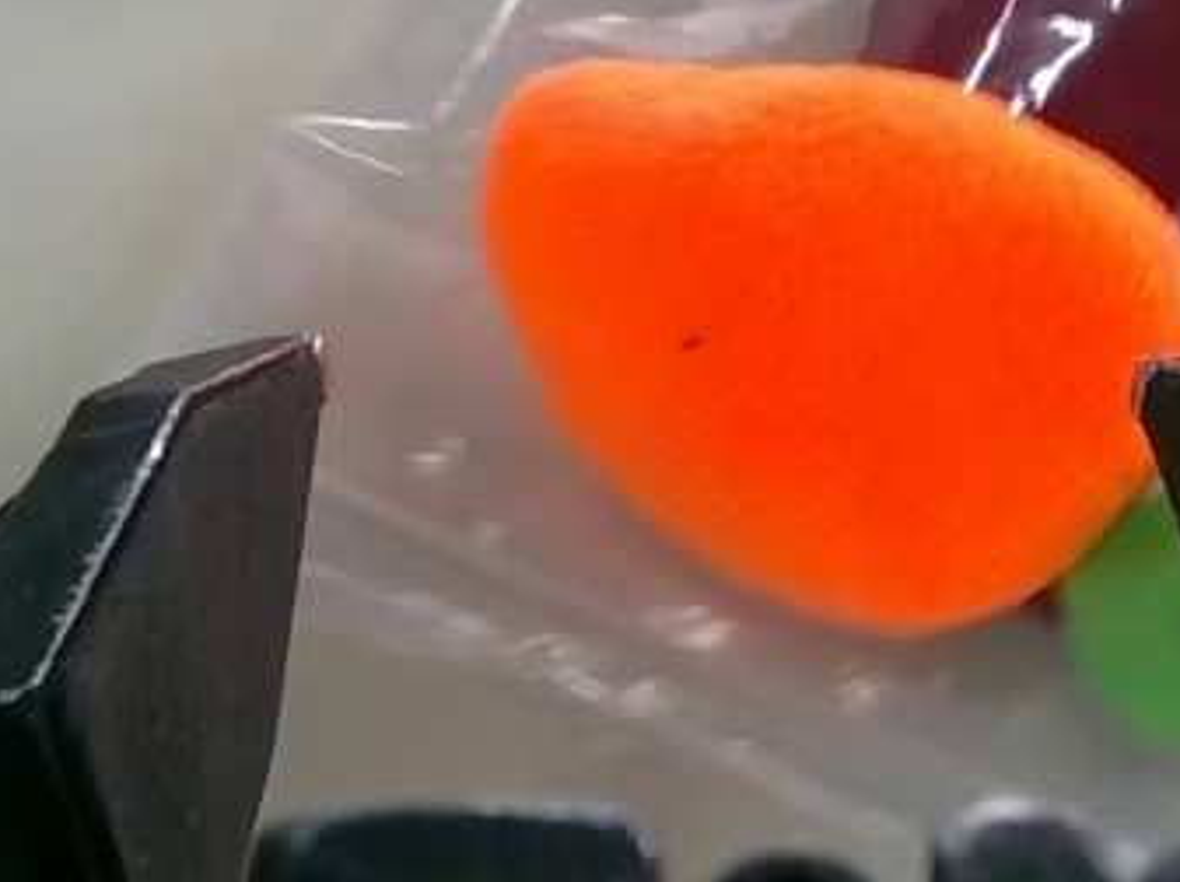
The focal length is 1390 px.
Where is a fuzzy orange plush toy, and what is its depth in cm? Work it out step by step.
Location: (838, 309)
Edge pixels: (717, 564), (914, 73)
Apparent size = sqrt((914 - 717)^2 + (564 - 73)^2) = 529 px
Real size ≈ 5.4 cm
Depth = focal length * real size / apparent size = 1390 * 5.4 / 529 = 14.2 cm
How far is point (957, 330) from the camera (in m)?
0.13
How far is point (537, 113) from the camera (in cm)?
14.4
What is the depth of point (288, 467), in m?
0.10
